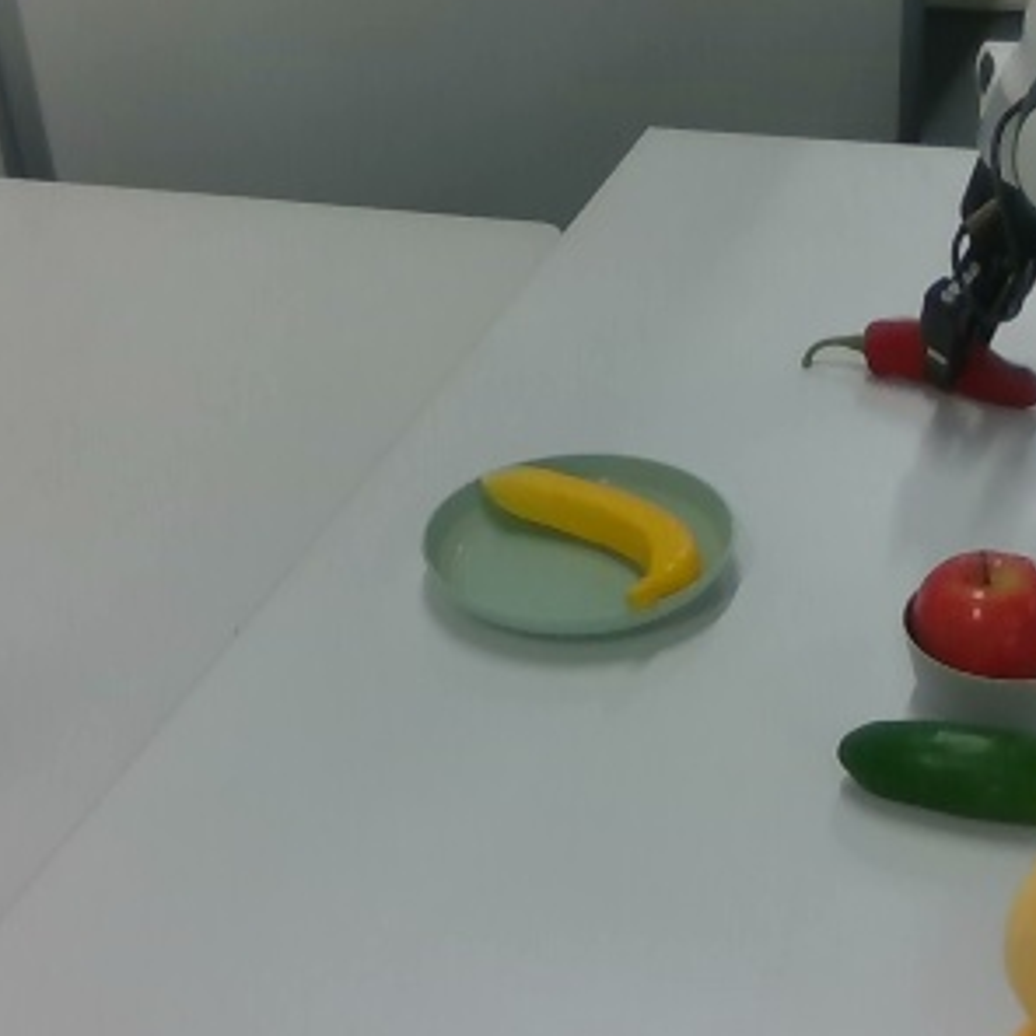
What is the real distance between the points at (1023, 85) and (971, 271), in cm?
13.7
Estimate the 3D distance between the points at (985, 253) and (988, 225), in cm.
2.0
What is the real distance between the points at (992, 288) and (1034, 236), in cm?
6.0
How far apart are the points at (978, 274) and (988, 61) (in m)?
0.134
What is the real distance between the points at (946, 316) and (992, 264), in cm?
4.4
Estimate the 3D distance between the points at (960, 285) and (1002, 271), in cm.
3.7
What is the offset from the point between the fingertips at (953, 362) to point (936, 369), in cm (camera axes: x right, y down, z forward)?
-1.9, 1.0, -3.3
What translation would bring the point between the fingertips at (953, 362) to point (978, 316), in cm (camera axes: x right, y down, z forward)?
0.2, -1.9, -7.3
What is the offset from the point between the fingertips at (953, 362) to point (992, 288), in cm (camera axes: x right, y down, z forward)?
0.9, -3.5, -8.4
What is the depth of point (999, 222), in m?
1.361
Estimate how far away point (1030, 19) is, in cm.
126.8
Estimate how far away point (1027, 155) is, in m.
1.193
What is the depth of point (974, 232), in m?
1.379
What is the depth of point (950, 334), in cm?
140.7
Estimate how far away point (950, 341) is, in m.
1.413
